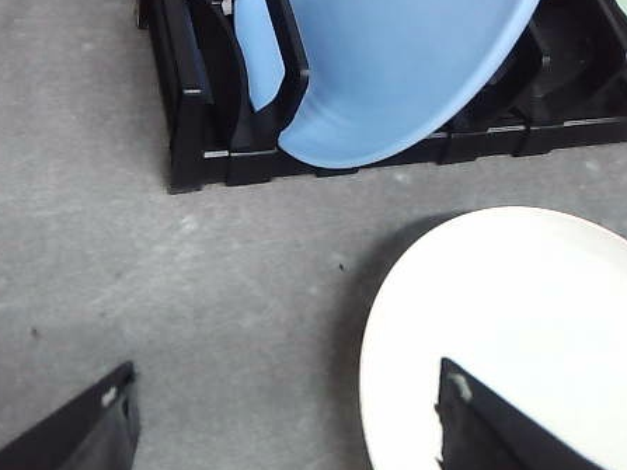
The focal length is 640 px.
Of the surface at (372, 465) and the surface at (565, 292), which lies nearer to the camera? It looks like the surface at (372, 465) is nearer.
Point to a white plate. (553, 341)
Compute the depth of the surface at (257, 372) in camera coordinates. About 29.2 cm from the camera.
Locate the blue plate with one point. (413, 18)
